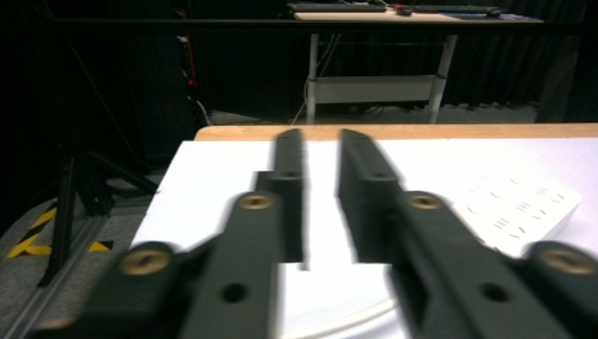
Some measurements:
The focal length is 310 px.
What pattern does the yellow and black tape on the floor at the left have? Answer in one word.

Striped

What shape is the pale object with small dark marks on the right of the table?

Roughly rectangular, with rounded corners

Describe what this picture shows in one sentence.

A dark two-fingered gripper is held over a white-topped table with a pale object marked with small dark slits on its right side, in a dim room with another table behind.

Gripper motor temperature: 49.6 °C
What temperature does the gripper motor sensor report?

49.6 °C

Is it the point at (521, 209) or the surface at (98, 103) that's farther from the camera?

surface at (98, 103)

